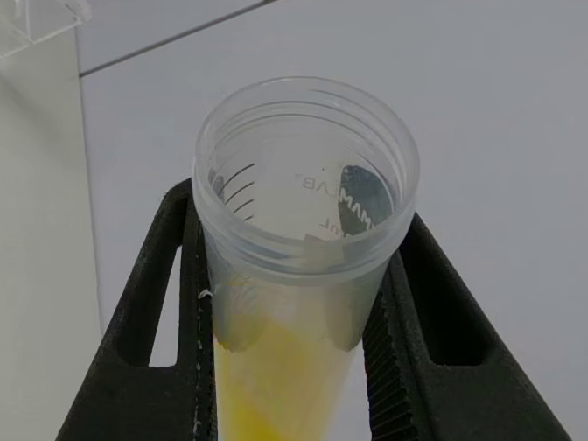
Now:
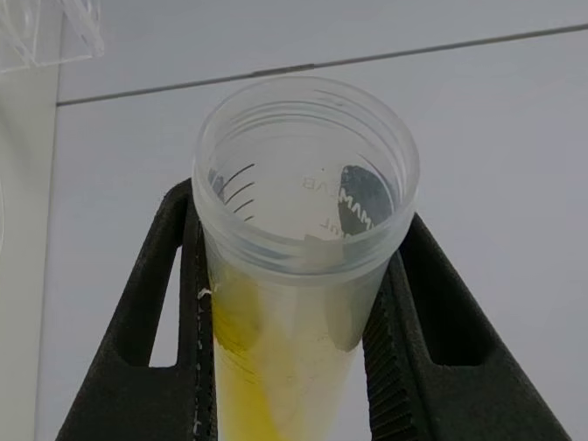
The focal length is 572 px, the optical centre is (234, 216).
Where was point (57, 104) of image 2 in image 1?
[79, 75]
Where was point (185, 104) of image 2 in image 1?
[199, 49]
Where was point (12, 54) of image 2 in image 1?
[8, 37]
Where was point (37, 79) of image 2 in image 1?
[52, 55]
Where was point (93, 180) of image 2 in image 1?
[123, 145]
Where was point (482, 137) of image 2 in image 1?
[522, 19]
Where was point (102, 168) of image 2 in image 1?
[130, 131]
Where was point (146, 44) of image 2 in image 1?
out of view
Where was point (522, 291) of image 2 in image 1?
[584, 185]
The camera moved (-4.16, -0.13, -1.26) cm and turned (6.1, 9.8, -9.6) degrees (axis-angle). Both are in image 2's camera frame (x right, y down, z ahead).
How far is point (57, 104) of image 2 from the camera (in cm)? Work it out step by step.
Match in image 1: (79, 75)
Lens distortion: small
Corrected for the turn = (79, 75) rotated by (-6.1, -9.8, 9.6) degrees = (-4, 99)
Shift in x = -4 - 57 = -61 px
Pixels from centre = -4 - 234 = -238 px
Depth = (focal length * move right - pixels from centre * move ahead) / shift = (572 * (-4.16) - (-238) * (-1.26)) / (-61) = (-2379.52 - 299.88) / (-61) = -2679.4 / (-61) = 43.9 cm
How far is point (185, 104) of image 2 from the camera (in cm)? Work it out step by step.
Match in image 1: (199, 49)
Lens distortion: small
Corrected for the turn = (199, 49) rotated by (-6.1, -9.8, 9.6) degrees = (125, 99)
Shift in x = 125 - 185 = -60 px
Pixels from centre = 125 - 234 = -109 px
Depth = (focal length * move right - pixels from centre * move ahead) / shift = (572 * (-4.16) - (-109) * (-1.26)) / (-60) = (-2379.52 - 137.34) / (-60) = -2516.86 / (-60) = 41.9 cm
